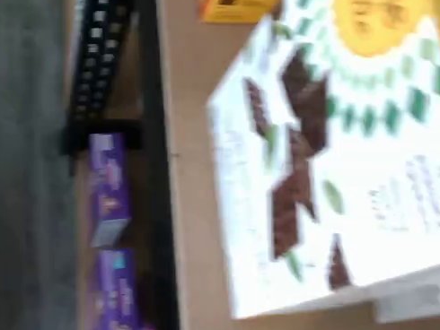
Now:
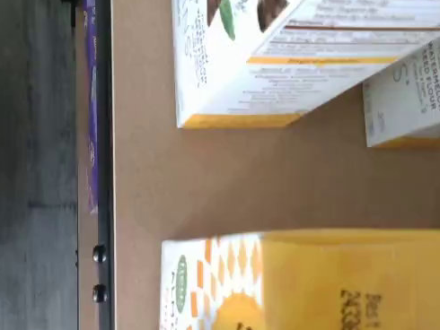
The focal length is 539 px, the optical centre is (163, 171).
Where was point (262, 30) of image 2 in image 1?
[330, 290]
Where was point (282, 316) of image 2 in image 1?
out of view
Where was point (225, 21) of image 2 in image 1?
[292, 268]
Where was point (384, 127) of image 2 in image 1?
[392, 313]
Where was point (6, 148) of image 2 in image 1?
[7, 295]
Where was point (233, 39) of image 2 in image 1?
[300, 282]
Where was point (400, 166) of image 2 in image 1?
out of view
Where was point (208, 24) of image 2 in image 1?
[272, 261]
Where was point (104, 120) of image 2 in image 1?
[168, 310]
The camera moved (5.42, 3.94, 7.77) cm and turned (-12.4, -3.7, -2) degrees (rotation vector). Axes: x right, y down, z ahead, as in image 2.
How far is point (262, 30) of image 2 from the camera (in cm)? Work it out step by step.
Match in image 1: (330, 290)
Lens distortion: small
Corrected for the turn = (330, 290) rotated by (12.4, 3.7, 2) degrees = (362, 179)
Disparity in y = 179 - 30 = 149 px
Pixels from centre = 179 - 171 = 8 px
Depth = (focal length * move down - pixels from centre * move ahead) / disparity = (539 * 3.94 - 8 * 7.77) / 149 = (2123.66 - 62.16) / 149 = 2061.5 / 149 = 13.8 cm
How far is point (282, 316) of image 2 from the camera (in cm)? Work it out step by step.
Match in image 1: out of view, so can't triangulate
Estimated depth ≈ 10.9 cm
